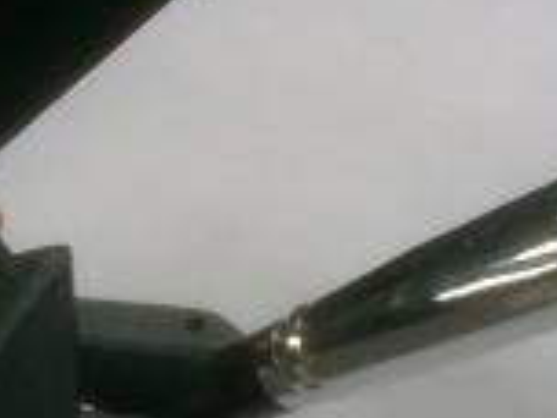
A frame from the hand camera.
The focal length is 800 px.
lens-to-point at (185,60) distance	46.9cm
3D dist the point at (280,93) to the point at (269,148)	4.4cm
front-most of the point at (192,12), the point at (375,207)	the point at (375,207)
